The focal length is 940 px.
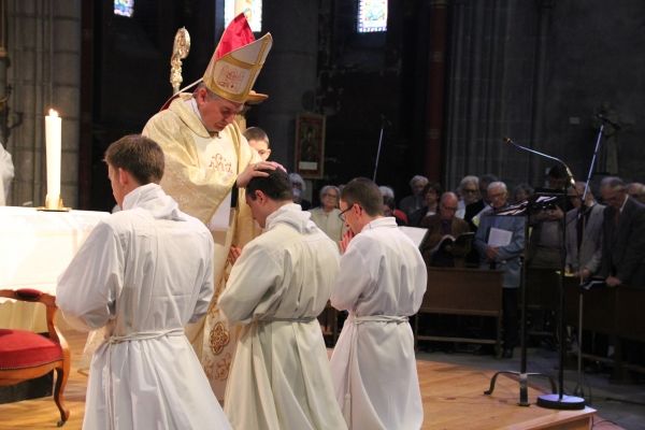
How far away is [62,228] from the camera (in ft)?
15.0

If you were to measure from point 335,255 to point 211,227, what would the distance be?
0.78 m

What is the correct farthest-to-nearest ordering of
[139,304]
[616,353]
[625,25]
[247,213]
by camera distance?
[625,25] → [616,353] → [247,213] → [139,304]

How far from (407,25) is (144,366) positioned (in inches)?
548

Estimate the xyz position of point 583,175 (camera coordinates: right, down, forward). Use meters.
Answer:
(4.00, -0.60, 14.48)

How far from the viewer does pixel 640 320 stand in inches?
316

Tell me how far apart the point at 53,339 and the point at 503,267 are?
5456mm

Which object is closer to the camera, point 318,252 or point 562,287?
point 318,252

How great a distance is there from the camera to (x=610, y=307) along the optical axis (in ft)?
27.3

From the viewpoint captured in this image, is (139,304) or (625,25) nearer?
(139,304)

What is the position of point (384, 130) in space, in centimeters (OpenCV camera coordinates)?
(108, -148, 1656)

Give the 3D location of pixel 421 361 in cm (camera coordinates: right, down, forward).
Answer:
(82, 121, 779)

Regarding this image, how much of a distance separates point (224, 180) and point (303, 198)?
925 centimetres

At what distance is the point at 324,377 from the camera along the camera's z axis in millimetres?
4098

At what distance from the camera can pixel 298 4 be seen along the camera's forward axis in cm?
1459

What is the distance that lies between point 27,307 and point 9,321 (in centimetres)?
13

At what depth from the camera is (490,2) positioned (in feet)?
47.6

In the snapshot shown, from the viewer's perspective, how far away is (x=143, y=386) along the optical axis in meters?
3.16

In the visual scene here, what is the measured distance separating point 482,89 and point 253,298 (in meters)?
11.3

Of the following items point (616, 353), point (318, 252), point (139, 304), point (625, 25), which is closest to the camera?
point (139, 304)

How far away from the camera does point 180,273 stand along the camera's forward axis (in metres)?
3.25

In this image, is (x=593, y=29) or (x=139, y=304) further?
(x=593, y=29)

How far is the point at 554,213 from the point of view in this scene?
9281 millimetres
